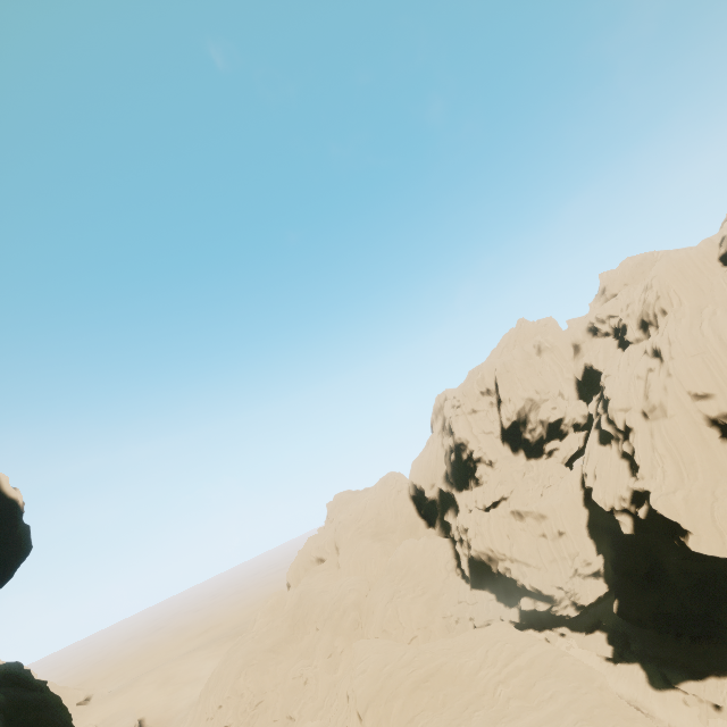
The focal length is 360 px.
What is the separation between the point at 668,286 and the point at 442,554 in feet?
187

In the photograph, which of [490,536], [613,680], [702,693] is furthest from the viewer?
[490,536]

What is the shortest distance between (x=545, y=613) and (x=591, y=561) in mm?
10911

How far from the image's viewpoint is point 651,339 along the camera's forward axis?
48.7m

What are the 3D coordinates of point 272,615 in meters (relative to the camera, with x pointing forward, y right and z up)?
(70.06, -17.63, -48.50)

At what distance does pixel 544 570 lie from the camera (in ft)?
173

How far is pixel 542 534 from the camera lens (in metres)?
53.7

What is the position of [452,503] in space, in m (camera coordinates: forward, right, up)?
(71.56, 17.56, -27.62)

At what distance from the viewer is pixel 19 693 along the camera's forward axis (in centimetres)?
3991

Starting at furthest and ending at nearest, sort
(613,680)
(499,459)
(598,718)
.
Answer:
1. (499,459)
2. (613,680)
3. (598,718)

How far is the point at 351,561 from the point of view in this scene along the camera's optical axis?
7706 centimetres

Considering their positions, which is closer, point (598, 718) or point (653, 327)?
point (598, 718)

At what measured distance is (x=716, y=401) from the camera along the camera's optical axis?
38.4m

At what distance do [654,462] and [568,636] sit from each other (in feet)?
97.1

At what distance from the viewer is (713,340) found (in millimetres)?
39781

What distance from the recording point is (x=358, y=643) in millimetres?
45406

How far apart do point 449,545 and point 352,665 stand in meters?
32.3

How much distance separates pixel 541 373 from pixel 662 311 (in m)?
20.1

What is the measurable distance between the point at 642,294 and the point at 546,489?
1341 inches

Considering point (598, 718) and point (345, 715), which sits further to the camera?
point (345, 715)

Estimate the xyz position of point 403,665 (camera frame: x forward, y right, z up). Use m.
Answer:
(37.69, 4.18, -31.27)

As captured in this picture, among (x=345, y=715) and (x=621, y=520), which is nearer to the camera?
(x=345, y=715)

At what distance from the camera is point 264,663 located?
60.8 metres
